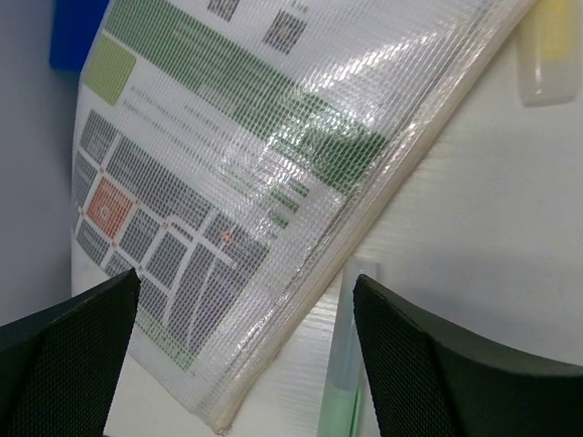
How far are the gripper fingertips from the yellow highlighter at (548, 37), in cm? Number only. 18.2
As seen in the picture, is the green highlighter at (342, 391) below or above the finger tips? below
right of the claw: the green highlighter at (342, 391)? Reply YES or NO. YES
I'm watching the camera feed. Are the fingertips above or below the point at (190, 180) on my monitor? below
